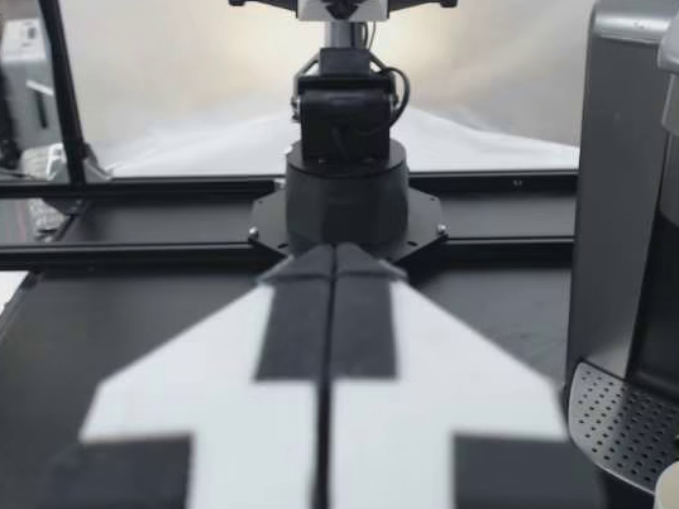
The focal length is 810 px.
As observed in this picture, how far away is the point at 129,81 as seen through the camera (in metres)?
1.056

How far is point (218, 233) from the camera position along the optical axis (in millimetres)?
879

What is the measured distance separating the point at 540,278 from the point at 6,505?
510mm

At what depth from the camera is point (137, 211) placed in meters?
0.933

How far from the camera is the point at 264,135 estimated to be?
44.05 inches

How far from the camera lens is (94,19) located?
100.7 centimetres

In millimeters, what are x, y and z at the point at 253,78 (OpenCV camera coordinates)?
(-119, -242, 1115)

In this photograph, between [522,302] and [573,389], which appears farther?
[522,302]

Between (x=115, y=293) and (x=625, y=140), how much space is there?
483 millimetres

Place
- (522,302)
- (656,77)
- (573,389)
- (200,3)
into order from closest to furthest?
(656,77)
(573,389)
(522,302)
(200,3)

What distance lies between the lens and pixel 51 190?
3.186 ft

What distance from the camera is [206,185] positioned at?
973 millimetres

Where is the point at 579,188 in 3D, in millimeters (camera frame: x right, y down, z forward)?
(162, -44, 549)

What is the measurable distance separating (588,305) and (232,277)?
35.6 centimetres

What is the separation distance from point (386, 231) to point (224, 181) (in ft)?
0.873

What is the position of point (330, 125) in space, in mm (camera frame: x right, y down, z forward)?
(-8, -123, 772)

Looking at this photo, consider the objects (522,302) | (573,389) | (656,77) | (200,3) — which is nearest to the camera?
(656,77)

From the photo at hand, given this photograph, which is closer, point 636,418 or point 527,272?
point 636,418

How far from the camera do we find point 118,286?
2.569 ft

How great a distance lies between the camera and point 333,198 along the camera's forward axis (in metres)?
0.778

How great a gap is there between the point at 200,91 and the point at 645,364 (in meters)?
0.724

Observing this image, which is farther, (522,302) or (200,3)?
(200,3)

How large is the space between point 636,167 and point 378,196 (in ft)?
1.014
